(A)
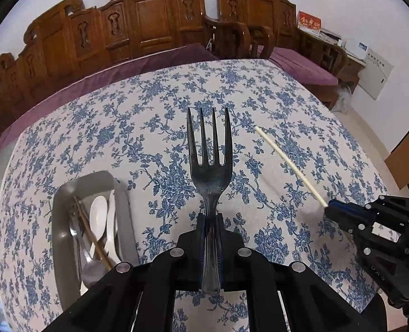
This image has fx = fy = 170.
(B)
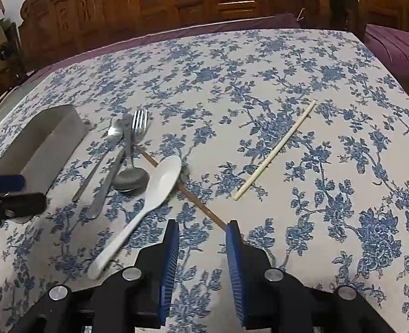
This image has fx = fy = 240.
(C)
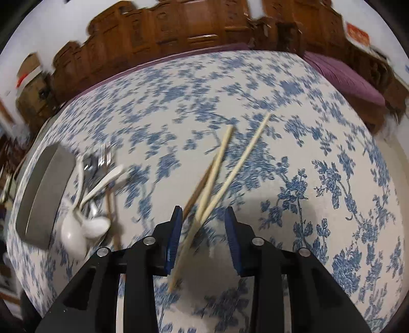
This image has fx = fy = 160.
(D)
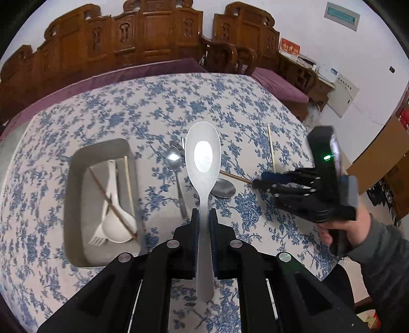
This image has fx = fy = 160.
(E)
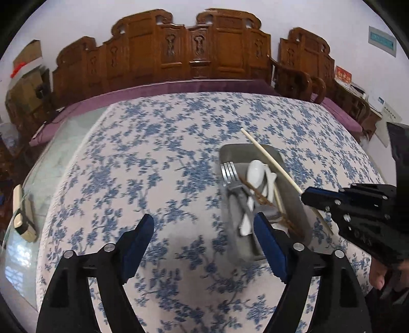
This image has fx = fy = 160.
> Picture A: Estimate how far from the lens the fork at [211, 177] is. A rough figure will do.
roughly 14 cm
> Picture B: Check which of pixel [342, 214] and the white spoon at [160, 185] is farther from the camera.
the white spoon at [160, 185]
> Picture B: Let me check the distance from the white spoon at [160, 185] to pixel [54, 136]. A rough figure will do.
roughly 20 cm
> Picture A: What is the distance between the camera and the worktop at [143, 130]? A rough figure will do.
roughly 34 cm
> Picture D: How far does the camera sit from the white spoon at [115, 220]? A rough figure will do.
roughly 20 cm
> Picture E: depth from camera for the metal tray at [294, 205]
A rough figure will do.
roughly 23 cm
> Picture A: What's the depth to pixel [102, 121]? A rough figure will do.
roughly 37 cm
